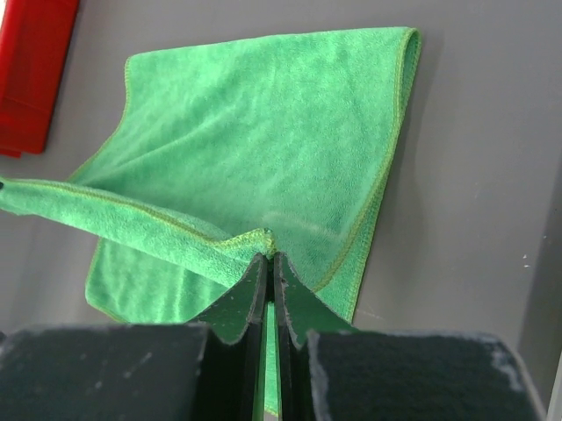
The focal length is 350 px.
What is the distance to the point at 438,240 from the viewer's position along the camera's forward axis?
0.712 feet

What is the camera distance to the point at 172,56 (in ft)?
1.149

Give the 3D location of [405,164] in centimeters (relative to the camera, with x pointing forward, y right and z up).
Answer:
(23.3, 8.4, 3.3)

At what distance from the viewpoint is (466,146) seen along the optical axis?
0.707ft

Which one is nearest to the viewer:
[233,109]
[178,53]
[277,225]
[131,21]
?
[277,225]

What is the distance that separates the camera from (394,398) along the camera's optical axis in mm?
30

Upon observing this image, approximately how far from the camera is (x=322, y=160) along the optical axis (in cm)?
26.1

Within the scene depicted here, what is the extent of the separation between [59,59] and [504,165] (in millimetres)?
530

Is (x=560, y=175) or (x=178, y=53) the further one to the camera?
(x=178, y=53)

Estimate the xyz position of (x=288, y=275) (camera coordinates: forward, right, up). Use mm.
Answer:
(113, 2, -20)

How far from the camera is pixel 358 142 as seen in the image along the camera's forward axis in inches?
9.80

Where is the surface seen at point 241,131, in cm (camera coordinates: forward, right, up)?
(30.0, -3.4, 7.2)

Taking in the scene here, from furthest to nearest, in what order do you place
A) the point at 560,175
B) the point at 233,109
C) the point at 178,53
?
the point at 178,53
the point at 233,109
the point at 560,175

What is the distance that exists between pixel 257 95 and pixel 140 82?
0.519 feet

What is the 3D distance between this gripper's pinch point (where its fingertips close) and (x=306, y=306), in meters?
0.062

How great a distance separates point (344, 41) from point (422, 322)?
0.680 feet

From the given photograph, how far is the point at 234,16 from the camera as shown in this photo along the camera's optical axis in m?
0.326

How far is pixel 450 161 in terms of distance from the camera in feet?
0.720

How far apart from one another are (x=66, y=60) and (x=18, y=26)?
64 mm

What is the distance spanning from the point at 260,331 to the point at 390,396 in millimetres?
43

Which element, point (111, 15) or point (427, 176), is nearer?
point (427, 176)

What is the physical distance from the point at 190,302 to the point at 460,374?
0.983ft

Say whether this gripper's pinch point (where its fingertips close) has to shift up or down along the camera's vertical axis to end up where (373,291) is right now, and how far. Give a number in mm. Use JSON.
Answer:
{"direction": "down", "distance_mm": 33}

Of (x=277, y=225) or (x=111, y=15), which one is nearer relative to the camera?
(x=277, y=225)

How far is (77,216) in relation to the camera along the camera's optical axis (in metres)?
0.239

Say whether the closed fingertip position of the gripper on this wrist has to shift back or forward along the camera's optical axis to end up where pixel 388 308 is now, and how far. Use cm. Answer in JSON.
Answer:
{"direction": "forward", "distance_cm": 7.8}

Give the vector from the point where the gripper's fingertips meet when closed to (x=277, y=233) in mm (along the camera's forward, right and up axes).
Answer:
(115, 1, 5)
